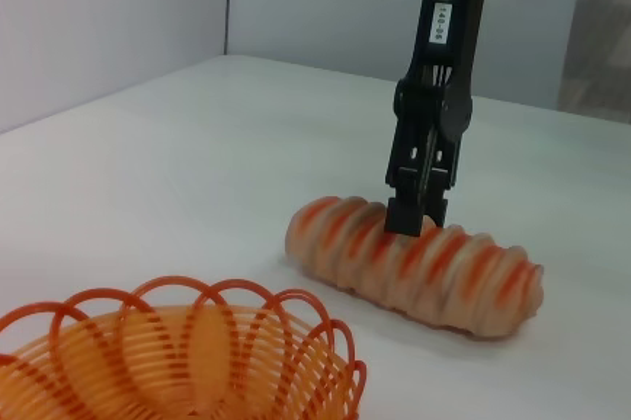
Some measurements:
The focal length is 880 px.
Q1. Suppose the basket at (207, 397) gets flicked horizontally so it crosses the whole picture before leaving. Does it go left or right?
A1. right

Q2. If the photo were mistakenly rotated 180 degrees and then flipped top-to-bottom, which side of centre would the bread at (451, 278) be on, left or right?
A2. left

